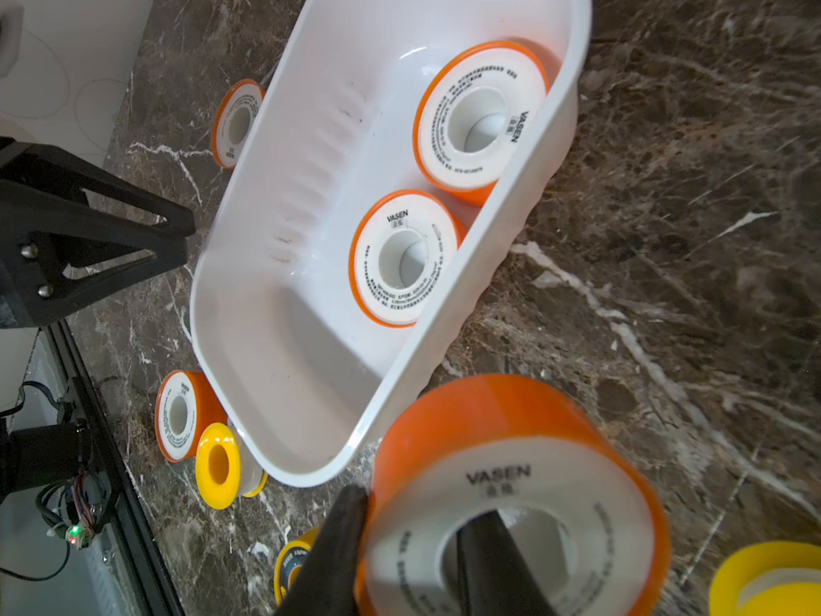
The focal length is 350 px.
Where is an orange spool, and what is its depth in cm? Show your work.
Position in the image: (495, 431)
Endpoints: (370, 495), (655, 495)
Span in pixels = 655 - 370 = 285 px
Real span ≈ 6.4 cm
Depth = focal length · real span / span in pixels = 350 · 6.4 / 285 = 7.9 cm
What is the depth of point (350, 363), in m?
0.23
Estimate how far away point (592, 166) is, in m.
0.17
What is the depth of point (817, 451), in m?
0.12
